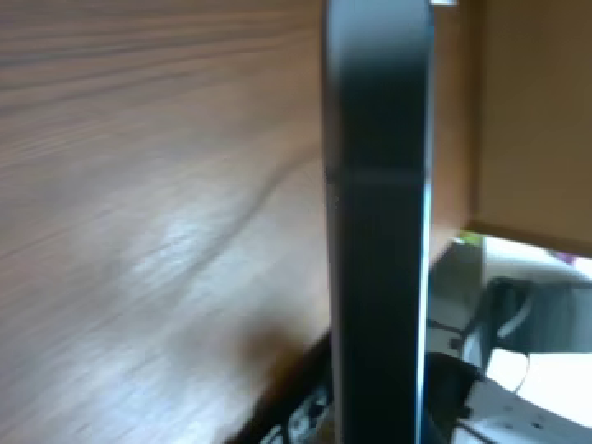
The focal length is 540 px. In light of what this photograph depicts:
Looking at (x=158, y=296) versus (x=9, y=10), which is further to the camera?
(x=158, y=296)

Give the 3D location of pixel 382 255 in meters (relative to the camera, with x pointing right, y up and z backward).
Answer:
(0.009, -0.003, -0.053)

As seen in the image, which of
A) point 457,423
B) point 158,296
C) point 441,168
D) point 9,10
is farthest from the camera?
point 441,168

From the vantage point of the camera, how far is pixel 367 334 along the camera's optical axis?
0.180 ft

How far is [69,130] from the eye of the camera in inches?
12.42

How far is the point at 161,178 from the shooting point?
0.371 meters

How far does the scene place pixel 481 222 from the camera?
3.238 ft

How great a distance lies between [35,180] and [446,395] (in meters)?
0.371

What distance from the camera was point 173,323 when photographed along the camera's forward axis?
400mm

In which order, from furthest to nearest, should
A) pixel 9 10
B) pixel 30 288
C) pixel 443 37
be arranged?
pixel 443 37 → pixel 30 288 → pixel 9 10

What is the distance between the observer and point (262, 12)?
0.422 m

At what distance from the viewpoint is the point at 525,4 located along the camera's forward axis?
803 millimetres

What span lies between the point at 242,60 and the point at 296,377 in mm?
315

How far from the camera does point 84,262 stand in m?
0.335

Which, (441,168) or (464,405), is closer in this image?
(464,405)

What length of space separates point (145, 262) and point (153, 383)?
0.092m

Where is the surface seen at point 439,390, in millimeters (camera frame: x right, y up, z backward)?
(135, -158, -480)

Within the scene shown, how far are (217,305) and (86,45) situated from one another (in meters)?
0.208

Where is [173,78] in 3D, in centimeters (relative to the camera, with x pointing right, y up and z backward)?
(-7.7, 9.2, -36.5)

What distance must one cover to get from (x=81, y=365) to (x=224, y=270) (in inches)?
4.98

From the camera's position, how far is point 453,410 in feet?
1.524

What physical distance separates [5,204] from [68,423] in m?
0.140

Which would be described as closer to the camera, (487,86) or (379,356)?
(379,356)
